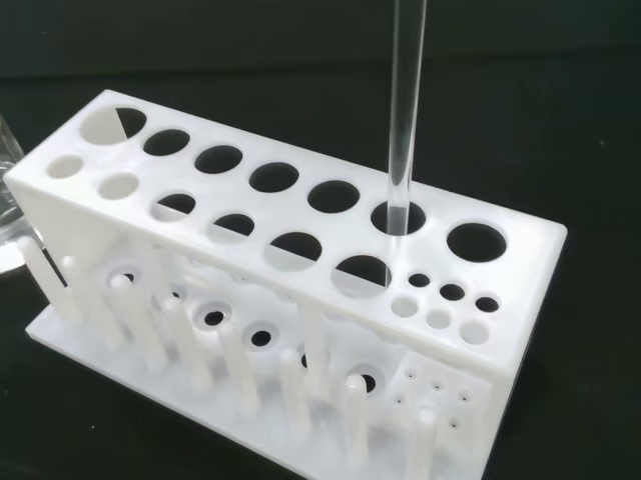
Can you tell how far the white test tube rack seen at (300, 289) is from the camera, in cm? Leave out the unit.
21.7

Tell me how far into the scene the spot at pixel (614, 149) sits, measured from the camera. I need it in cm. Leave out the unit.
38.7

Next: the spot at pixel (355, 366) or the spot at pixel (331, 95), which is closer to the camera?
spot at pixel (355, 366)

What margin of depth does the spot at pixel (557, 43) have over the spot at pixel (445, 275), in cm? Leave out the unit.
25.0

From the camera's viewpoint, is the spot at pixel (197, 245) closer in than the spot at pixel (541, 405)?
yep

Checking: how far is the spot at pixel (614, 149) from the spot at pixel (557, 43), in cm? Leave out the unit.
12.3

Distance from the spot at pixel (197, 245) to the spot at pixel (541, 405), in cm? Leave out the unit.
16.9

